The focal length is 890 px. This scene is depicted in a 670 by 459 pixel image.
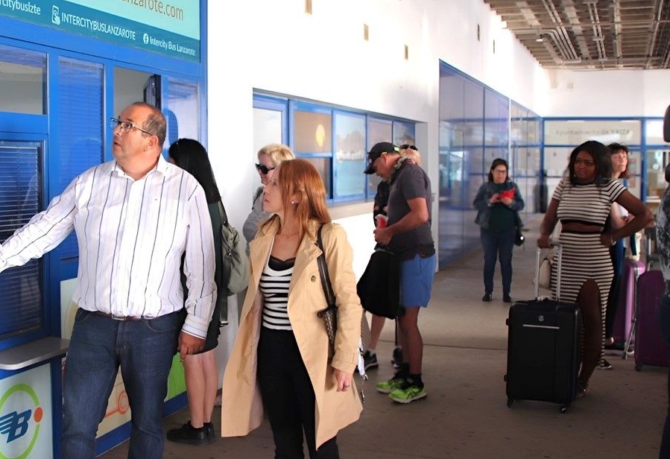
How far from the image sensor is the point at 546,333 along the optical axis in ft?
17.9

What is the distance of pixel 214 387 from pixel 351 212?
5095mm

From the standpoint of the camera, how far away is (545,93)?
95.0 ft

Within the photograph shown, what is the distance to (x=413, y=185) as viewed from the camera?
5.44m

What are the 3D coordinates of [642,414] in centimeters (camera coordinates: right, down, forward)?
(189, 114, 550)

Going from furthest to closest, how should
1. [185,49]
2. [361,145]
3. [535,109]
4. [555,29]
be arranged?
1. [535,109]
2. [555,29]
3. [361,145]
4. [185,49]

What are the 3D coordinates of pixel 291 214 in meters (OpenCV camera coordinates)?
(-0.16, -0.06, 3.31)

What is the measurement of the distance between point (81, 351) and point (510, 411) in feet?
9.93

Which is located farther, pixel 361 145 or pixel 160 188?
pixel 361 145

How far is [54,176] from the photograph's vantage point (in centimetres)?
413

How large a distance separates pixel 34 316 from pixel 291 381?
1455 mm

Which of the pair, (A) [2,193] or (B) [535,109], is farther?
(B) [535,109]

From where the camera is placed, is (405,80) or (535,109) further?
(535,109)

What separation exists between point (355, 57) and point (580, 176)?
4.07m

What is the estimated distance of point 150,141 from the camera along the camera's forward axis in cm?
355

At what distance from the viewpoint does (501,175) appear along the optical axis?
10106mm

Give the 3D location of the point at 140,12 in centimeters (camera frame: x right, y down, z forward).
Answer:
(-104, -116, 477)

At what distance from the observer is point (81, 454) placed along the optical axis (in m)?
3.44

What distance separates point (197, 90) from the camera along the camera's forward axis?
18.1 feet

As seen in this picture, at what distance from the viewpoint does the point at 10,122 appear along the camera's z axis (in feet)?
12.4

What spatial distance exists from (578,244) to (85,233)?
337cm

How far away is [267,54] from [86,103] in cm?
263

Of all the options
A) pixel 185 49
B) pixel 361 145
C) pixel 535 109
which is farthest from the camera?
pixel 535 109
